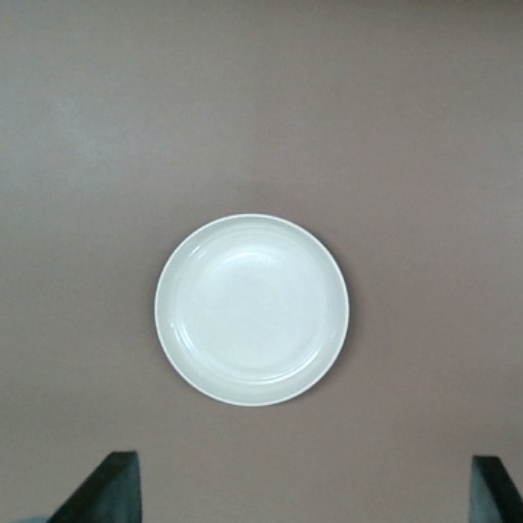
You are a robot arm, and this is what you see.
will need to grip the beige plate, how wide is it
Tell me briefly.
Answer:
roughly 20.2 cm
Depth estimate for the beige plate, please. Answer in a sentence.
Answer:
Its depth is about 60.0 cm.
